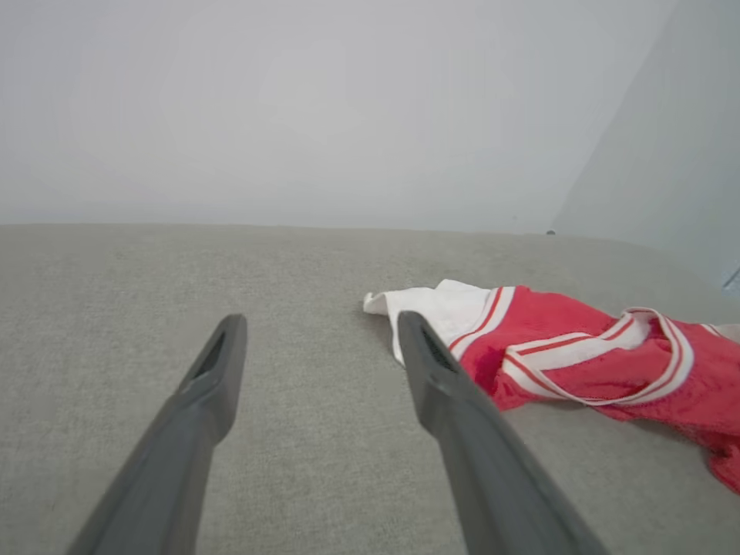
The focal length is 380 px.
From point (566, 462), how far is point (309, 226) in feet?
1.58

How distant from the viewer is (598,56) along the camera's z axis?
62.3 centimetres

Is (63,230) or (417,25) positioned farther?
(417,25)

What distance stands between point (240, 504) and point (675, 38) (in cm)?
99.7

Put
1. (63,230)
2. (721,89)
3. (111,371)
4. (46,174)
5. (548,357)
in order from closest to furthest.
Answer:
(111,371), (548,357), (63,230), (46,174), (721,89)

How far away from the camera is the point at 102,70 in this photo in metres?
0.40

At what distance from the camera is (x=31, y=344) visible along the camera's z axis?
0.23 metres

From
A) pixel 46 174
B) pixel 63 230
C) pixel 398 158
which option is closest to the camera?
pixel 63 230

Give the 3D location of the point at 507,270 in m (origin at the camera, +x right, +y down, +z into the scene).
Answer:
(0.154, -0.007, 0.452)

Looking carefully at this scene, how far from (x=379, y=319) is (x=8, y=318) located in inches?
11.02

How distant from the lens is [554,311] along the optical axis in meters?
0.34

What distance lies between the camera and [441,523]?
211 mm

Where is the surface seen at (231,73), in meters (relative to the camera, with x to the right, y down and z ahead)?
(-0.173, -0.256, 0.454)

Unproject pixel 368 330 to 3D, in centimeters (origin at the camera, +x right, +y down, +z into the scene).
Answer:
(-0.2, 4.3, 31.0)

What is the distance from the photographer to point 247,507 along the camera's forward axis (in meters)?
0.19

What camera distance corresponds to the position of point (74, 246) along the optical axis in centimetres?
32.8

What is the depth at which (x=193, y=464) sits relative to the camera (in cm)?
6.4

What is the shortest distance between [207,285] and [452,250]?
283 mm

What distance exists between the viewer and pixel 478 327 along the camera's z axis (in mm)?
318

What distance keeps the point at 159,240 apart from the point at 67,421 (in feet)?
0.67

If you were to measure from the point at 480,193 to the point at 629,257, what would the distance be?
24.9cm

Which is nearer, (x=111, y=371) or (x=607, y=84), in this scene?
(x=111, y=371)

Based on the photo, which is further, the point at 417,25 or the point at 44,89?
the point at 417,25
